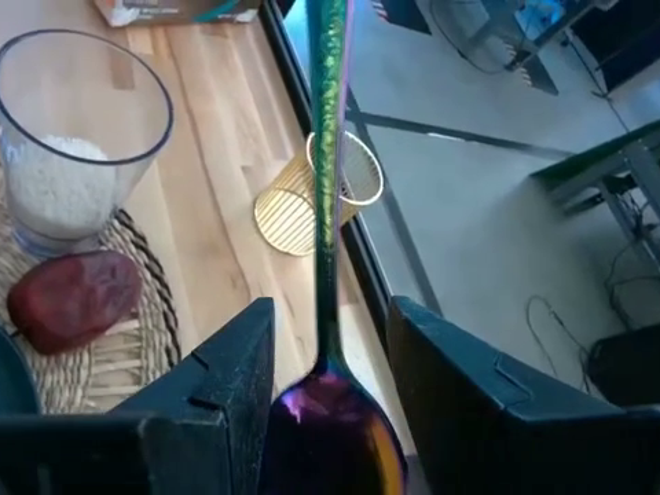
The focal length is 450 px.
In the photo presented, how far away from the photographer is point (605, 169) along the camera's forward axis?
2737mm

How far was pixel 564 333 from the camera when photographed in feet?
7.379

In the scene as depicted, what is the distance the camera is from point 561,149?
131.68 inches

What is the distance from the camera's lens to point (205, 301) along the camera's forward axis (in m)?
0.369

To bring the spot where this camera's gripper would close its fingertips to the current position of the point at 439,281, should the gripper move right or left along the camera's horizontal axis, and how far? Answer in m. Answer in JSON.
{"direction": "right", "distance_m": 0.454}

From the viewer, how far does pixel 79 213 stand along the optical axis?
0.261 meters

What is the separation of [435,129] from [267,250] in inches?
89.60

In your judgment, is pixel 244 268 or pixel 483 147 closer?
pixel 244 268

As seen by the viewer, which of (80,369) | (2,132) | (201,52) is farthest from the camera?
(201,52)

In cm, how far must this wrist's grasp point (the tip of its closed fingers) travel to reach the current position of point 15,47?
21.9

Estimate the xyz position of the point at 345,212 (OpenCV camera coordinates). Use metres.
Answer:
(0.013, -0.031, 0.391)

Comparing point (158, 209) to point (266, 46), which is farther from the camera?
point (266, 46)

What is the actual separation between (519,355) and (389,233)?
774 millimetres

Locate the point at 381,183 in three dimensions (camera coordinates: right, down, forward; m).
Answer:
(0.045, -0.057, 0.401)

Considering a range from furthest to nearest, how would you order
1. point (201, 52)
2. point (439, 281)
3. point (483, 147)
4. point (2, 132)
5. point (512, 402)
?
point (483, 147), point (439, 281), point (201, 52), point (2, 132), point (512, 402)

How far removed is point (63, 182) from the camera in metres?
0.222

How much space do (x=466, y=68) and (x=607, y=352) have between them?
80.08 inches

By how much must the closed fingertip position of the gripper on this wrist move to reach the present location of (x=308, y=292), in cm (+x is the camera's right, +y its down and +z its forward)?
(-2.4, 2.5, 32.5)

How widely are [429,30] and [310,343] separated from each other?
3.222 m

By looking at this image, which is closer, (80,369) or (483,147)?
(80,369)

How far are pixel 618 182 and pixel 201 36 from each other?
118.29 inches

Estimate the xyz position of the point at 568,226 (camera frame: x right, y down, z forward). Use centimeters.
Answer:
(145.3, -13.1, 283.0)

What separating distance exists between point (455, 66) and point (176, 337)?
10.468 ft

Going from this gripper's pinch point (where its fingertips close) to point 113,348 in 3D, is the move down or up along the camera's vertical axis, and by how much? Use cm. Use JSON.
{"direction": "down", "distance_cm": 5.4}

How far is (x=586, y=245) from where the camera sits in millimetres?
2837

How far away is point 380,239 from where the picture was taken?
1.839m

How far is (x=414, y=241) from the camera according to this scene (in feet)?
6.426
